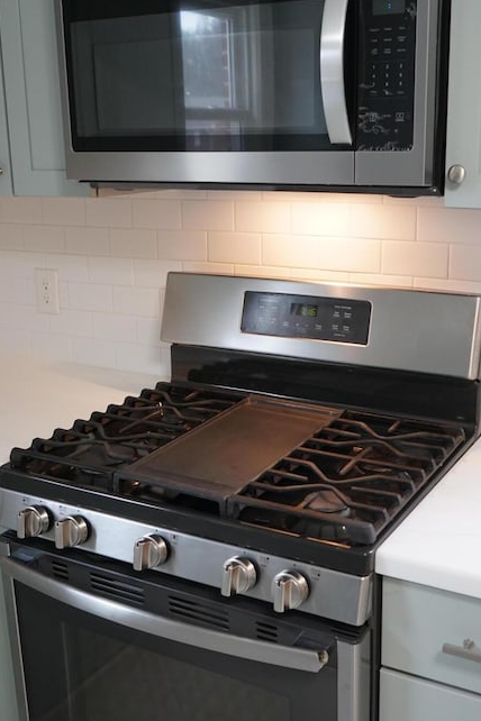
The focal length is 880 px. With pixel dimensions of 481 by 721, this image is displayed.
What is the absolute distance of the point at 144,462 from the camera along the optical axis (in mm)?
1634

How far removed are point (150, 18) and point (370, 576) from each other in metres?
1.09

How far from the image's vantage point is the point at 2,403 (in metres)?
2.13

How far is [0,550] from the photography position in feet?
5.75

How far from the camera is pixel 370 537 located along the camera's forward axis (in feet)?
4.40

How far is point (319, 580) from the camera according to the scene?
4.44 ft

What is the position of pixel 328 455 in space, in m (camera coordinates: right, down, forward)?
(0.16, 0.18, 1.64)

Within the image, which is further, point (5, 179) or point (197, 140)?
point (5, 179)

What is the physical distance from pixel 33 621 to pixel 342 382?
802 millimetres

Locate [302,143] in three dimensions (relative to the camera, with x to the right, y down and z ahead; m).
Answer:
(0.11, -0.38, 1.55)

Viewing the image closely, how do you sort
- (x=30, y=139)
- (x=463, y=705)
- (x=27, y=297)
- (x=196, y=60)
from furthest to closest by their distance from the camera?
(x=27, y=297) > (x=30, y=139) > (x=196, y=60) > (x=463, y=705)

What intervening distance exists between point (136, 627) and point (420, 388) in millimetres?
741

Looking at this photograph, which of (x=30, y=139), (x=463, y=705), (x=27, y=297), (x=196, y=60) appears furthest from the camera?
(x=27, y=297)

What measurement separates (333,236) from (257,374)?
0.36 metres

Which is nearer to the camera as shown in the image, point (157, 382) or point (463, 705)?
point (463, 705)

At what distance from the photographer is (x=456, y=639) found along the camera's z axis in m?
1.33

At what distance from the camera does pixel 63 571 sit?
1.66 meters

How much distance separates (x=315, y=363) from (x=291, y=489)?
0.51 meters

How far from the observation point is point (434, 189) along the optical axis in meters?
1.52

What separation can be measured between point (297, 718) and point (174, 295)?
3.41 feet

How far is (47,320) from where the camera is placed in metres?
2.47

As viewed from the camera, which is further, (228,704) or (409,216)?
(409,216)

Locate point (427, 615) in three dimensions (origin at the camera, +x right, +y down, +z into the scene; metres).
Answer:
(0.29, 0.39, 1.35)
